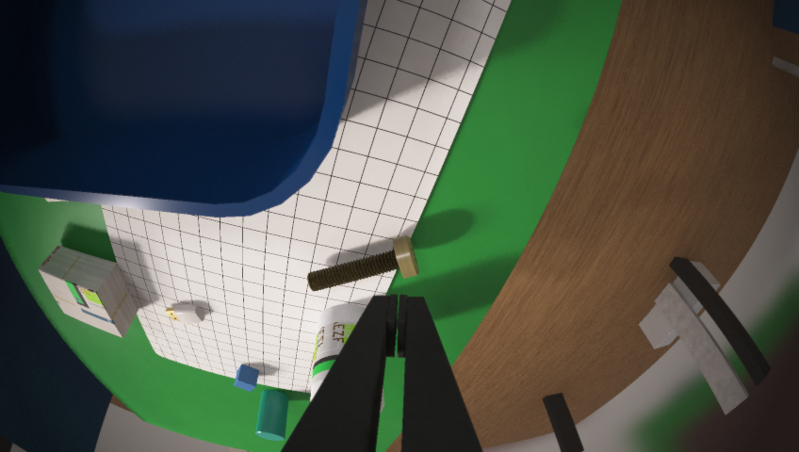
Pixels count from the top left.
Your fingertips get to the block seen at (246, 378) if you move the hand one hundred forty-five millimetres to the left, one hundred forty-five millimetres down and ninety millimetres forward.
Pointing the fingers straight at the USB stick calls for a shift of one hundred sixty-four millimetres to the left and sixty millimetres down.
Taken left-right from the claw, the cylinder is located one hundred thirty-five millimetres to the left.
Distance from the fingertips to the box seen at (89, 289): two hundred twenty-five millimetres.
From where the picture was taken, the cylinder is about two hundred fifty-three millimetres away.
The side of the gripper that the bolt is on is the left.
